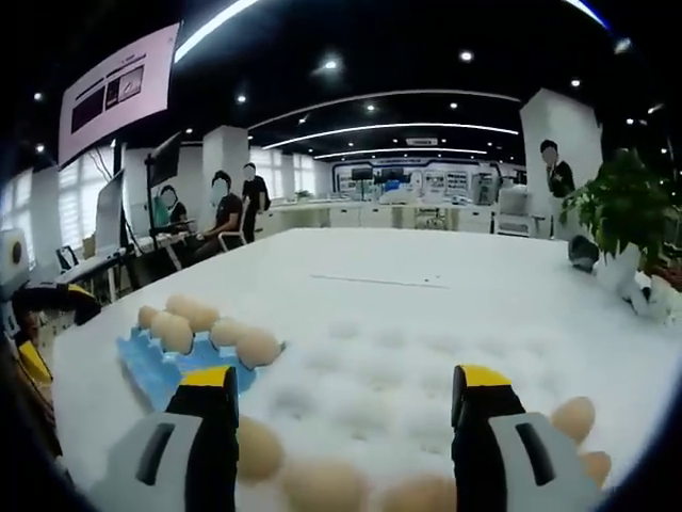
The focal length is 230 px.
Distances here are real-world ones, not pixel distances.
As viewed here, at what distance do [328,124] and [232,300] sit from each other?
5.369 metres

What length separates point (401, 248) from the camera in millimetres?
660

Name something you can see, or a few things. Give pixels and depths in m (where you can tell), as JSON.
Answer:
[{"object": "white tray", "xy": [405, 363], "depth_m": 0.194}, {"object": "egg tray", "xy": [150, 373]}, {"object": "potted plant", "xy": [629, 213]}]

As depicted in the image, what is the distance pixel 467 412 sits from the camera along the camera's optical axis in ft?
0.200

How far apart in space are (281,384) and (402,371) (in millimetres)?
105

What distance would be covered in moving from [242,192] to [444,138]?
5203 millimetres

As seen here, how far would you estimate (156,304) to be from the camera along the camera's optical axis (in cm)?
35.6

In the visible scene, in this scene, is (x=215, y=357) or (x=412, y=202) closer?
(x=215, y=357)

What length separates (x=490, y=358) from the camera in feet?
0.640

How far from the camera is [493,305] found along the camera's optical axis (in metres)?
0.300

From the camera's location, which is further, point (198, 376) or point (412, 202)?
point (412, 202)

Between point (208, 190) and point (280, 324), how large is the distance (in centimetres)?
450.1

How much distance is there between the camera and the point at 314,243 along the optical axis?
0.779 meters

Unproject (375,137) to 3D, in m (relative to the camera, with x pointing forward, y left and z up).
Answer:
(5.176, -0.806, 3.327)

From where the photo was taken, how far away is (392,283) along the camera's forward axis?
0.422 metres

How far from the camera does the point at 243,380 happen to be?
0.515 feet

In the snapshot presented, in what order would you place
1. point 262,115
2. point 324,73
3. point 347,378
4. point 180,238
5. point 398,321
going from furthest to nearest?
point 262,115 > point 324,73 > point 180,238 > point 398,321 > point 347,378

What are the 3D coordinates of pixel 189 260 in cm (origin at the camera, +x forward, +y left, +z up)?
(174.9, 146.0, 3.4)
